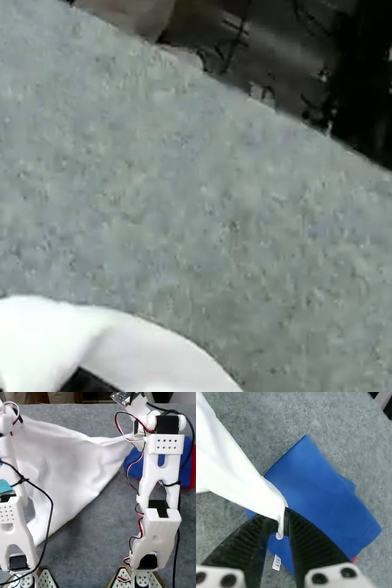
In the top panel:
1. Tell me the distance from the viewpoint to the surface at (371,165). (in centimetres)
Approximately 41.1 centimetres
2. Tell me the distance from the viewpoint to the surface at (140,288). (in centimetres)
Approximately 33.6 centimetres
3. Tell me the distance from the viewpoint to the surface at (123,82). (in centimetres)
Approximately 37.6 centimetres
